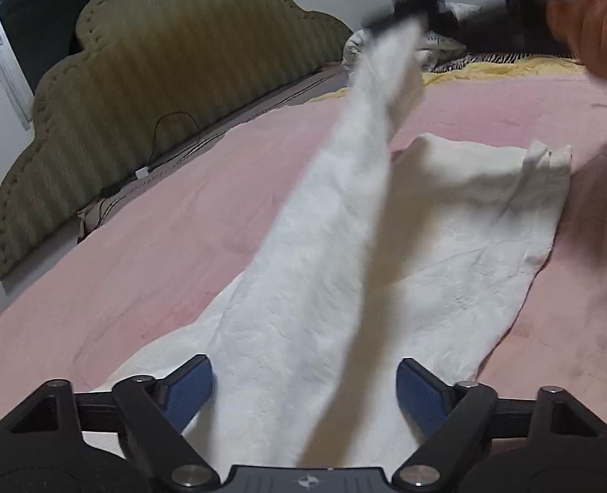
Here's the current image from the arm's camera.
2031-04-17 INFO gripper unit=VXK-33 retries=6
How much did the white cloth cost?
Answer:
The photo doesn't show what the white cloth cost, so I can't tell.
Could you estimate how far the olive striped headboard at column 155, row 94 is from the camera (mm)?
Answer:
1406 millimetres
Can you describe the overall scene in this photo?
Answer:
A white cloth is being lifted by one end above a bed with a pink cover, and the motion makes part of it blurry. A padded olive headboard with a scalloped edge stands behind the bed. Black gripper jaws with blue pads show at the bottom, and part of a hand is visible at the top right.
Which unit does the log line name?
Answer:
The log line names unit VXK-33.
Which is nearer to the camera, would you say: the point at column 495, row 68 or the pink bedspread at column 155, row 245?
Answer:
The pink bedspread
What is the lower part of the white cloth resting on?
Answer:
The pink bed cover
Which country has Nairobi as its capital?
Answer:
Kenya
